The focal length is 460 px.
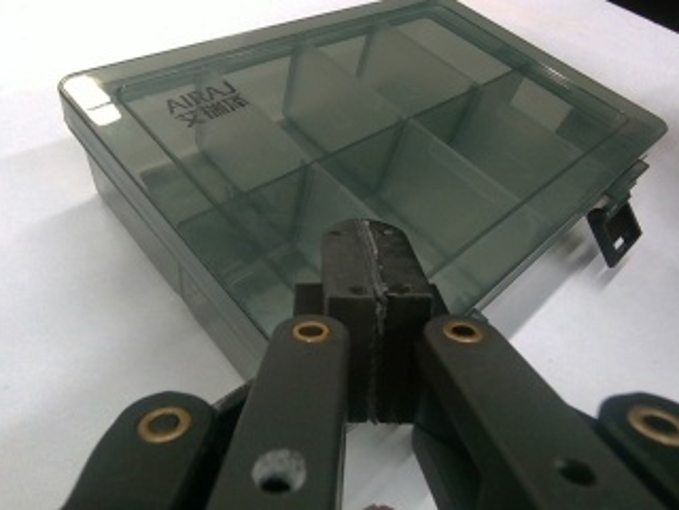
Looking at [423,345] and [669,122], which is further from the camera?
[669,122]

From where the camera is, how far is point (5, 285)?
142 mm

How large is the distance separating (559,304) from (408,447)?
92mm

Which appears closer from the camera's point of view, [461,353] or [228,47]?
[461,353]

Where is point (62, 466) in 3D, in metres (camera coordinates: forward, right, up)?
(0.116, -0.073, -0.056)

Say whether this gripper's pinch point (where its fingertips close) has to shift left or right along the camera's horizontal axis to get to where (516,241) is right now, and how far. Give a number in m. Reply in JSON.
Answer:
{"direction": "right", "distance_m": 0.048}

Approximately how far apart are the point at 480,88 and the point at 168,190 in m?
0.140

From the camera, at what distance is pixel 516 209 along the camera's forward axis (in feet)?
0.470

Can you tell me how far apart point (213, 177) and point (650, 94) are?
0.334m

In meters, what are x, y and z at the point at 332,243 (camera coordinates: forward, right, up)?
(0.099, -0.002, 0.002)

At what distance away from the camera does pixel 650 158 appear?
0.279m

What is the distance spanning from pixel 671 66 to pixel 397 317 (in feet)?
1.332

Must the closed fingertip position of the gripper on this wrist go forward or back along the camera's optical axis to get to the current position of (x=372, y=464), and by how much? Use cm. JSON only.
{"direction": "forward", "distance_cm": 2.3}

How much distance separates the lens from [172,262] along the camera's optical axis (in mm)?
137

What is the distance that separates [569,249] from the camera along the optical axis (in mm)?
212

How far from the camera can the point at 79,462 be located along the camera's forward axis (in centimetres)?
11.7

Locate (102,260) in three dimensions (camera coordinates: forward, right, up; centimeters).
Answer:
(15.6, -8.3, -0.2)

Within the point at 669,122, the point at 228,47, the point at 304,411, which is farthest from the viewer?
the point at 669,122

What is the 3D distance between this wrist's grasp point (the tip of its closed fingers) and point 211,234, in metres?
0.040

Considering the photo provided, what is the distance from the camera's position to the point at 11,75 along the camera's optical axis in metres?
0.206

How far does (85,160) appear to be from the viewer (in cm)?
18.3

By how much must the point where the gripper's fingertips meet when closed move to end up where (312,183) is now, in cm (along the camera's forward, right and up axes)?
(3.6, -1.2, 2.5)

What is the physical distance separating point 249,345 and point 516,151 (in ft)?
0.489

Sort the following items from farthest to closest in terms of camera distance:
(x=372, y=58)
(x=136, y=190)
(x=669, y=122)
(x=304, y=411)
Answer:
(x=669, y=122)
(x=372, y=58)
(x=136, y=190)
(x=304, y=411)

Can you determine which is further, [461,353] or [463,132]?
[463,132]

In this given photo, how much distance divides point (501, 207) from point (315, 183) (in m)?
0.066

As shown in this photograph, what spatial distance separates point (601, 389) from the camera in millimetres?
169
